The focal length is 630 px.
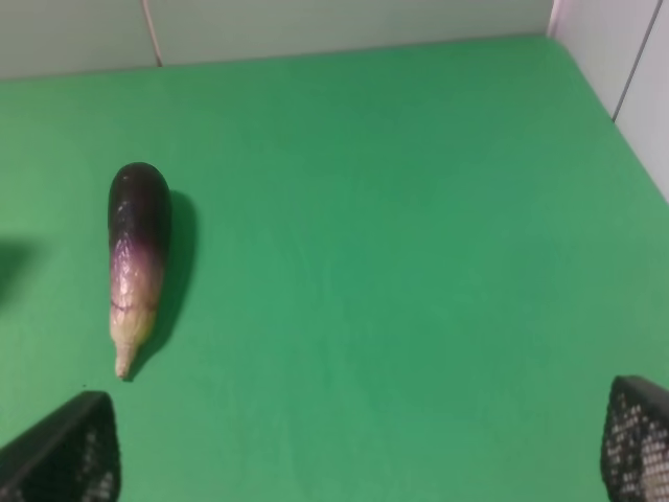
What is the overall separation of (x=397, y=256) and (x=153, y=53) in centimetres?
34.3

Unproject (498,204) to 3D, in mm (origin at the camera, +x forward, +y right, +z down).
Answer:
(519, 132, -39)

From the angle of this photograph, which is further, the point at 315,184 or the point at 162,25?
the point at 162,25

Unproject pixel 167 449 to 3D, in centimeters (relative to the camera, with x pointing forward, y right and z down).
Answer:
(38.4, -10.1, 11.8)

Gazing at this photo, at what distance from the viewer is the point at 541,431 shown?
0.389 meters

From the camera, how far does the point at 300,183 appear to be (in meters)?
0.537

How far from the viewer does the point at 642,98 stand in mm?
540

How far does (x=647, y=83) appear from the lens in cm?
52.8

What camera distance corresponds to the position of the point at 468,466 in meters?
0.375

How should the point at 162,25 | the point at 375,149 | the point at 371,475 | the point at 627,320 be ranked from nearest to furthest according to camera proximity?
the point at 371,475 < the point at 627,320 < the point at 375,149 < the point at 162,25

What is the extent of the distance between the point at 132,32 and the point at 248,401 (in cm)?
40.0

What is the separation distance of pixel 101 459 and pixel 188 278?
362 millimetres

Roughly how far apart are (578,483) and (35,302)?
0.376m

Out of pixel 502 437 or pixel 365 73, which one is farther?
pixel 365 73

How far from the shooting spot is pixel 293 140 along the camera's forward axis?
1.886 feet

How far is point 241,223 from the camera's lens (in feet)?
1.663

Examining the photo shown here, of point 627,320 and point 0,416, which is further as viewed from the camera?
point 627,320

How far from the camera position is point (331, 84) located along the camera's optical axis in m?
0.633

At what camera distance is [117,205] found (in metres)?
0.457

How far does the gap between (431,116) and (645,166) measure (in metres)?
0.189

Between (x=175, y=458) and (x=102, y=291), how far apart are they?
145mm

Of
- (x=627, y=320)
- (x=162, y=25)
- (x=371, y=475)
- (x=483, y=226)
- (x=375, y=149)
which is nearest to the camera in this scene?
(x=371, y=475)

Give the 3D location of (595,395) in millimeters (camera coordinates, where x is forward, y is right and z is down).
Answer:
(405, 163, 90)
